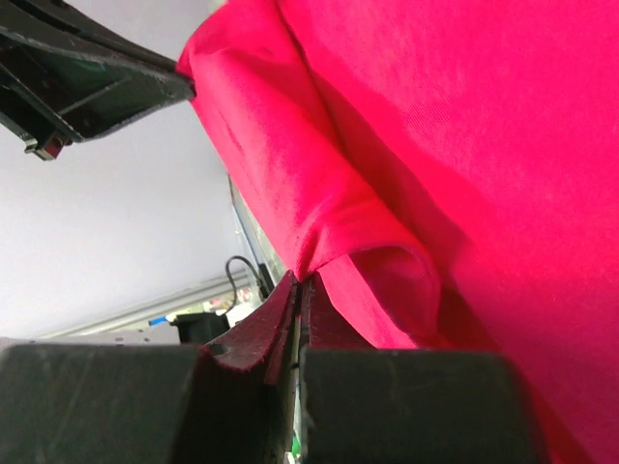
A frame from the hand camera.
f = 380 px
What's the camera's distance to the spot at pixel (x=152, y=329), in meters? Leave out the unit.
0.481
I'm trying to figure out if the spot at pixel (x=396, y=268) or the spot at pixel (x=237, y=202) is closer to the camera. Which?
spot at pixel (x=396, y=268)
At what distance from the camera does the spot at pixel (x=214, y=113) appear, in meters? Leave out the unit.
0.208
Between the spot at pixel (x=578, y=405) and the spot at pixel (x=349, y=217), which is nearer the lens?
spot at pixel (x=578, y=405)
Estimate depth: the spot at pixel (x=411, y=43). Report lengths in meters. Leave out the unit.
0.113
